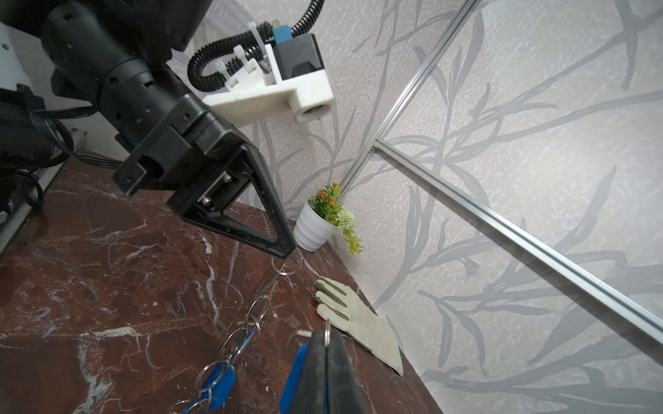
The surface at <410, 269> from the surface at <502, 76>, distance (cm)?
Roughly 57.5 cm.
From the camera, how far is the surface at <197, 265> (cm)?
Roughly 41.8 cm.
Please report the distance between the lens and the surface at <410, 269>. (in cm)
Roughly 69.8 cm.
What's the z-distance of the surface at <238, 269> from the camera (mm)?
Roughly 473 mm.
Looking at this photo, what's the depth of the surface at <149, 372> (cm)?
Roughly 26.0 cm.
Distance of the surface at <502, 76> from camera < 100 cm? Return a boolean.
True
